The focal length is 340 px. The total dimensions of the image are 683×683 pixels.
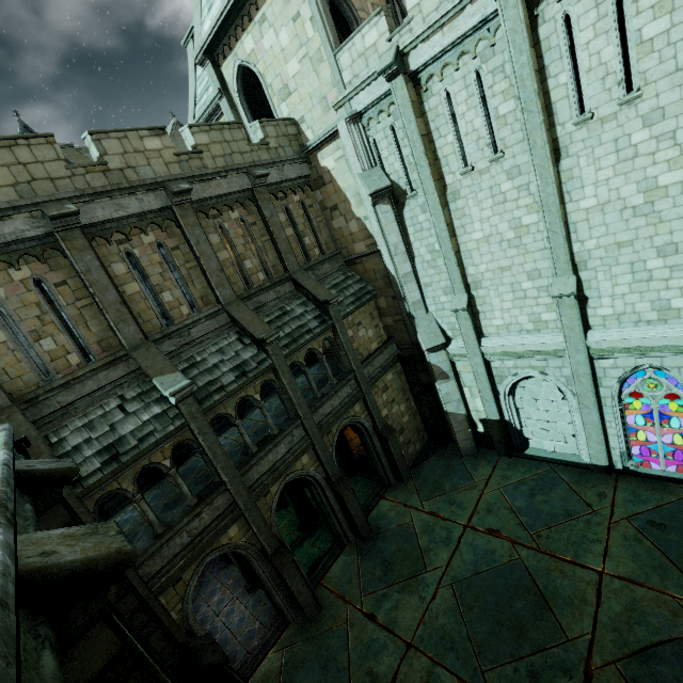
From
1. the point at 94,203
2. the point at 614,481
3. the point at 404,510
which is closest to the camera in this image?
the point at 94,203

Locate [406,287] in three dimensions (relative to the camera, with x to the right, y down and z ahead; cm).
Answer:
(265, -221, 1402)

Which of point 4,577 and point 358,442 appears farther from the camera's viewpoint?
point 358,442

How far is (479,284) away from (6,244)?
13.8 meters

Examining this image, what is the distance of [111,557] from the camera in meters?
2.58

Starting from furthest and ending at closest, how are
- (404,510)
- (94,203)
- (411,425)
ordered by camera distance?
(411,425) → (404,510) → (94,203)

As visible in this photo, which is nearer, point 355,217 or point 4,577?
point 4,577

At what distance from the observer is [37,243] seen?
8562 millimetres

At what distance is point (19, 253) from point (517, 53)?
13.5m

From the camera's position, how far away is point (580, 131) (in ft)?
30.1

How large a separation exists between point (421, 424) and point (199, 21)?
20.9m

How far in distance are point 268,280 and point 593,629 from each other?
14308 millimetres

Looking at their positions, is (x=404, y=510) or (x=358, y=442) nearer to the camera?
(x=404, y=510)

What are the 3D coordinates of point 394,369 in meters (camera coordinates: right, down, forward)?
(2.49, 1.34, 16.12)

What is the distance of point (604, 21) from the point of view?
26.3 ft

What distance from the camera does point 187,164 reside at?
36.4ft

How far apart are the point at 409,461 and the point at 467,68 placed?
1525 cm

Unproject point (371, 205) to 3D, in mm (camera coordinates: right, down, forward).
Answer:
(1179, -5273, 13234)

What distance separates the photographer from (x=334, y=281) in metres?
15.1

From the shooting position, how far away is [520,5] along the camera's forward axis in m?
8.37

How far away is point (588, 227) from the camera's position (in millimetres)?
9891

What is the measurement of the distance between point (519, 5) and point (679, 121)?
4.71m

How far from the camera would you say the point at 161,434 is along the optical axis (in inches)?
356
